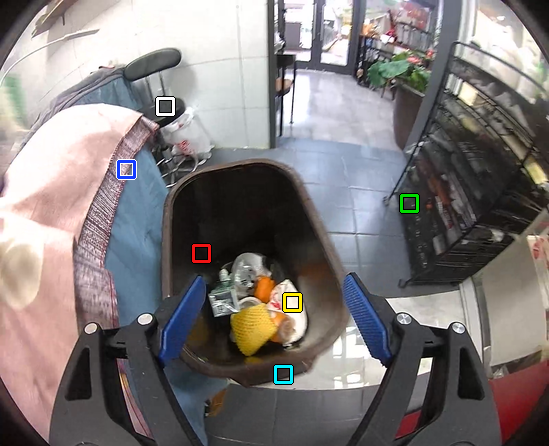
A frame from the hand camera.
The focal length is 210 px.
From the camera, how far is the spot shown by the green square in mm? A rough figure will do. Approximately 820 millimetres.
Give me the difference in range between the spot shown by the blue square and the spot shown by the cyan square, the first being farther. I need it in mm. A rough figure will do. Approximately 48 millimetres.
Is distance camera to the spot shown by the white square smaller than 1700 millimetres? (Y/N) Y.
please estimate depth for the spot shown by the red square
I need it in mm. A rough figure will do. Approximately 423 millimetres.
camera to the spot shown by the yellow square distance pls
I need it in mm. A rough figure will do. Approximately 406 millimetres.
